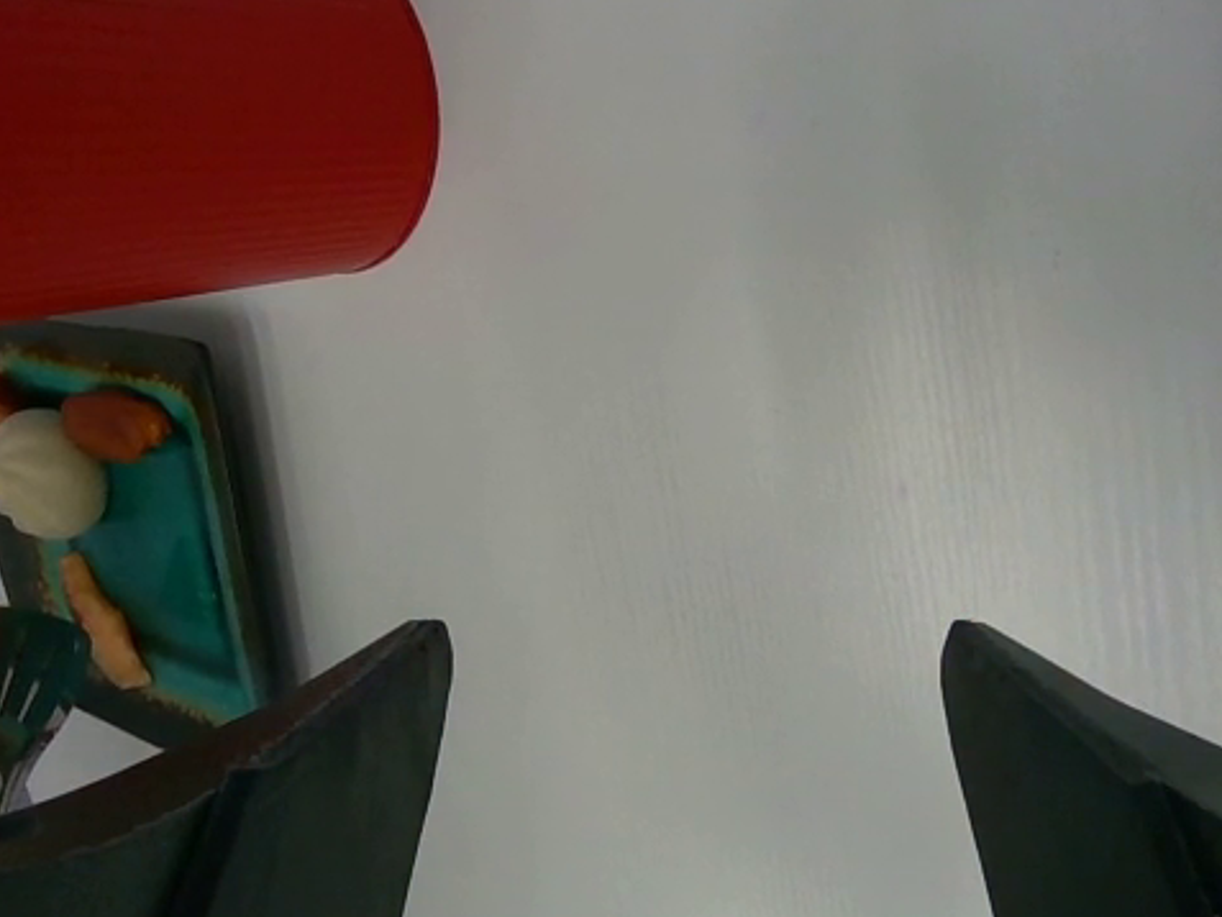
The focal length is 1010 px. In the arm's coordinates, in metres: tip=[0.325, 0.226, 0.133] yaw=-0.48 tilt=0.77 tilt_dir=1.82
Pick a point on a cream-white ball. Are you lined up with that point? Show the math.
Cream-white ball: pixel (42, 480)
Going straight down, the gripper lands at: (967, 461)
Gap right in the image ≈ -0.390 m
Gap up in the image ≈ -0.053 m
Image right, in the arm's axes = (cos(yaw), sin(yaw)) = (cos(-0.48), sin(-0.48)) = (0.887, -0.462)
Image up, in the arm's axes = (-sin(yaw), cos(yaw)) = (0.462, 0.887)
Move = gap right * image right + gap up * image up = -0.390 * (0.887, -0.462) + (-0.053) * (0.462, 0.887) = (-0.370, 0.133) m
New position = tip + move = (0.325, 0.226) + (-0.370, 0.133) = (-0.045, 0.359) m
Distance to move = sqrt((-0.370)^2 + 0.133^2) = 0.393 m
Lined up (within 0.02 m)? 0.393 >= 0.02, so no
